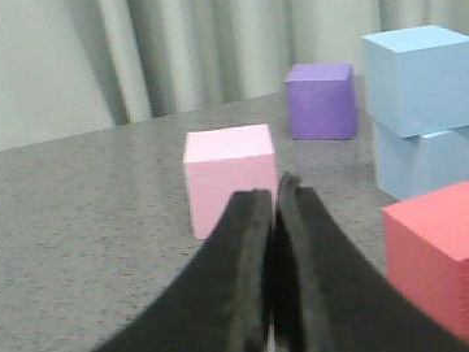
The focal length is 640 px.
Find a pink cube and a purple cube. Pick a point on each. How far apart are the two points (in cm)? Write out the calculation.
Pink cube: at (229, 160), depth ≈ 43.5 cm
Purple cube: at (318, 88), depth ≈ 59.4 cm
Gap in the image plane ≈ 8.7 cm
Depth gap = 59.4 - 43.5 = 15.9 cm
Distance = √(gap in the image plane² + depth gap²) = √(8.7² + 15.9²) = 18.1 cm
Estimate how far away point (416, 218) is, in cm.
33.3
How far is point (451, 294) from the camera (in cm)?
30.5
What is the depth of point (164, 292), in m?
0.080
